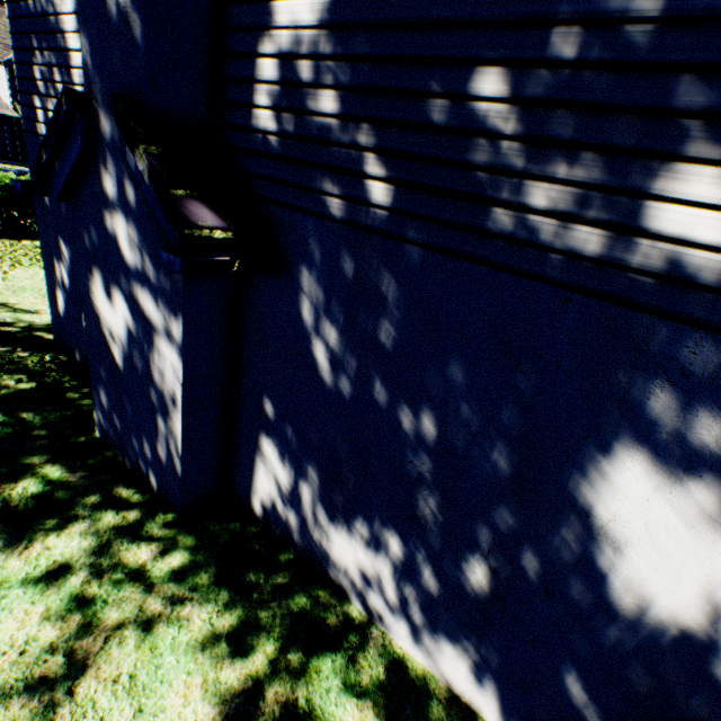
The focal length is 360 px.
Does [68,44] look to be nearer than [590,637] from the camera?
No

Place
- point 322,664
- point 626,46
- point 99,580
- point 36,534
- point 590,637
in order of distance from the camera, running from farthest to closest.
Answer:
point 36,534, point 99,580, point 322,664, point 590,637, point 626,46

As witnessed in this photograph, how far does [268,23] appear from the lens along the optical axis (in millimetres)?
2666

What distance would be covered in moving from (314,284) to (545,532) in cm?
247

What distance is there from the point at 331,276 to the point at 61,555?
3.77 metres

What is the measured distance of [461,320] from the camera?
238 centimetres

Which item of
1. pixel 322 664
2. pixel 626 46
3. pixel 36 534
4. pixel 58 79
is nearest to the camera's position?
pixel 626 46

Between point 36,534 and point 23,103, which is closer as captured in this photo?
point 36,534

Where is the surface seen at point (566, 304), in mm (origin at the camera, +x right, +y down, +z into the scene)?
(1154, -313, 2023)

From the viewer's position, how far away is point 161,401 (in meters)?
3.72

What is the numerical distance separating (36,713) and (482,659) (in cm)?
330

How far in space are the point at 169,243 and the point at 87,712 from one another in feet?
11.7

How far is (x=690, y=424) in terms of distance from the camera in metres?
1.84

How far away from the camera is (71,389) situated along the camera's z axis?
5770mm

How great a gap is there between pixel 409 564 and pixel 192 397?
2565 mm

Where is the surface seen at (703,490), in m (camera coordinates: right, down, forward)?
(1.78, 0.68, 1.87)

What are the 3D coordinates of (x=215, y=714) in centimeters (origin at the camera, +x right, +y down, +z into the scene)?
(-110, 269, 274)

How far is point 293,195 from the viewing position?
2.91 metres

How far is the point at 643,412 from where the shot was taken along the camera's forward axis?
6.36ft

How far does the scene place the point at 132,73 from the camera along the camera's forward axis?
274cm

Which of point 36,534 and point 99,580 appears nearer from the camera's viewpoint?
point 99,580

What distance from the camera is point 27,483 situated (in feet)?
13.5

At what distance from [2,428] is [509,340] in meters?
6.27
